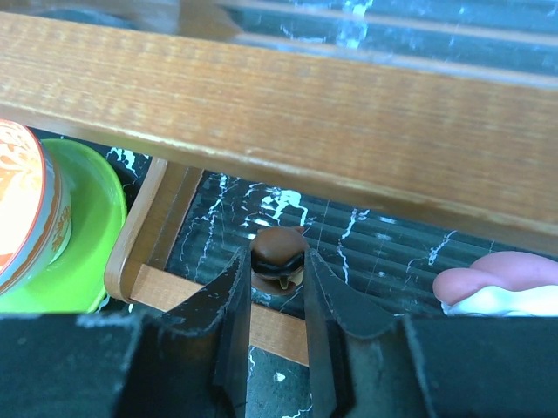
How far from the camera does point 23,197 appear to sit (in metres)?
0.226

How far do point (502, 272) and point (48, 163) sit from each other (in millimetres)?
217

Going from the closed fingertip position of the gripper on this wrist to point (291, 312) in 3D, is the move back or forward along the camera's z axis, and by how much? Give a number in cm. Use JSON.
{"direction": "forward", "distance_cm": 4.3}

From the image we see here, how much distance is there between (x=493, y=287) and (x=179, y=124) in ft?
0.369

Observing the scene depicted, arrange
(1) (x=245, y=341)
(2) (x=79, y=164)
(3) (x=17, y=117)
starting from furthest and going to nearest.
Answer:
(2) (x=79, y=164) > (1) (x=245, y=341) > (3) (x=17, y=117)

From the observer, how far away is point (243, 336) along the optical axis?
10.2cm

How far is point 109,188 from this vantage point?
0.224 m

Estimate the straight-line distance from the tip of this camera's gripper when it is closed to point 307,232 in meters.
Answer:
0.061

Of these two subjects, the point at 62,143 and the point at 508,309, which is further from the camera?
the point at 62,143

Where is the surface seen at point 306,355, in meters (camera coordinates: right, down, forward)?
(0.012, 0.069, 0.165)

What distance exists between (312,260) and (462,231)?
0.266ft

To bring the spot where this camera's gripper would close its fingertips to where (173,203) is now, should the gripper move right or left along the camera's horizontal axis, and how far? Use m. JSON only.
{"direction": "left", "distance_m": 0.064}

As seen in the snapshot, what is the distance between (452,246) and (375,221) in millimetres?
44

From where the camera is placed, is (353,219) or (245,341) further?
(353,219)

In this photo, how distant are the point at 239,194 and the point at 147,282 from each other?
0.077 metres

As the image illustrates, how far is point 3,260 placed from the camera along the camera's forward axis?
0.215 metres

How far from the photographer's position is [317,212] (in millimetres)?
210

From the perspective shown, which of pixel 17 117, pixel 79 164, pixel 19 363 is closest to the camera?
pixel 19 363

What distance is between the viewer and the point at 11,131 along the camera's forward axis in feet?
0.654

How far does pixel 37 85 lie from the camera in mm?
60

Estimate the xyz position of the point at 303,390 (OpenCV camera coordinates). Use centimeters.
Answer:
(1.1, 9.5, 18.1)

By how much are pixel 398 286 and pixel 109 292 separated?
0.157 metres

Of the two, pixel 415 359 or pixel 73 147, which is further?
pixel 73 147

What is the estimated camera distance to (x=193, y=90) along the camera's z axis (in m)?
0.054

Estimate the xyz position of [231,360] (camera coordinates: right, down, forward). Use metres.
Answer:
(-0.012, 0.035, 0.080)

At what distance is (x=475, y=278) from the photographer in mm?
121

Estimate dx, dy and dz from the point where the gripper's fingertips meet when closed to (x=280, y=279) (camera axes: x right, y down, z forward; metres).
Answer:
(0.001, 0.009, -0.001)
